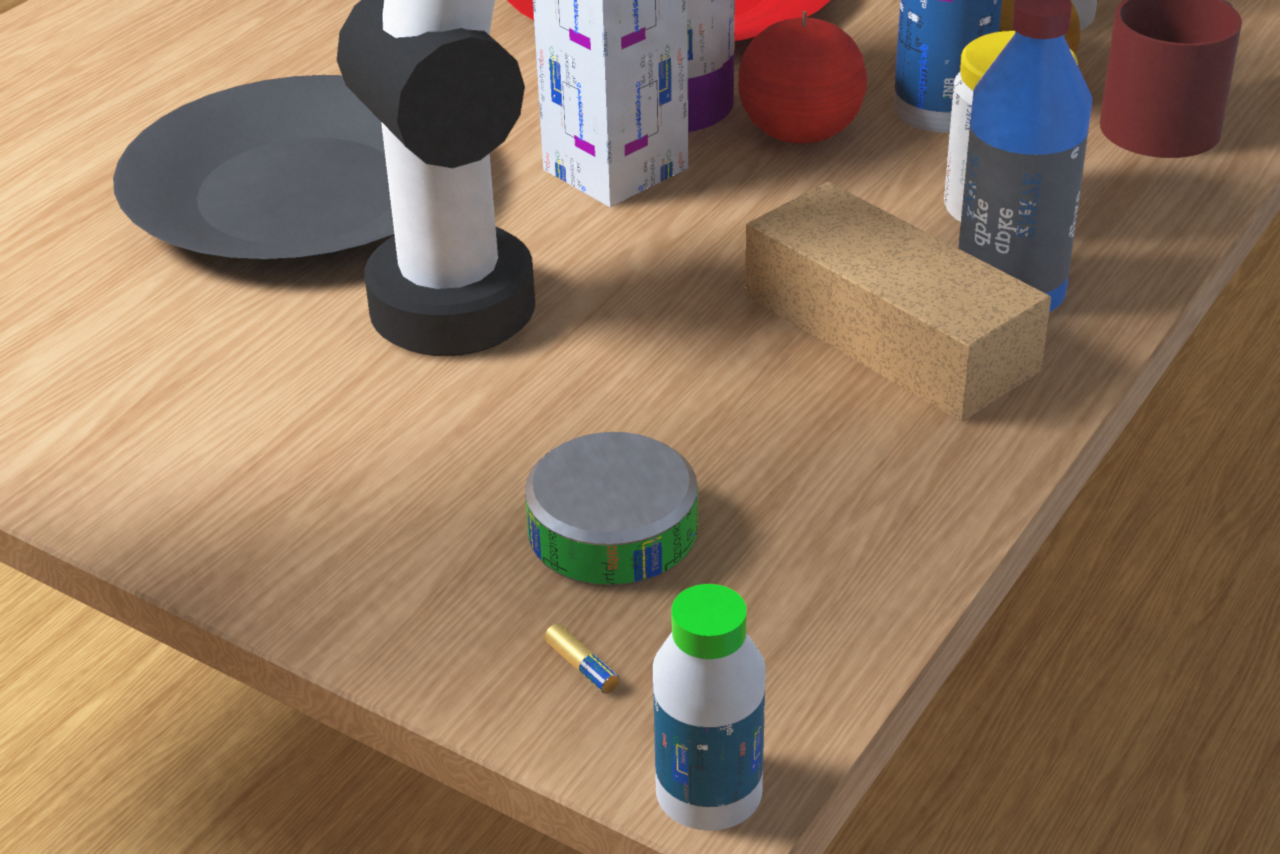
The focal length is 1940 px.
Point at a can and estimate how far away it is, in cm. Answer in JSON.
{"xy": [612, 508], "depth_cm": 93.3}
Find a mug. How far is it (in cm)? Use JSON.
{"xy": [1169, 77], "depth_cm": 121.4}
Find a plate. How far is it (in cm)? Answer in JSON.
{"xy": [261, 172], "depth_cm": 125.2}
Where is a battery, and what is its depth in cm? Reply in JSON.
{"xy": [582, 658], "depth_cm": 88.9}
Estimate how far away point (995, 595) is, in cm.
95.4
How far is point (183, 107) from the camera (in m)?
1.279
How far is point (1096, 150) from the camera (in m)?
1.258
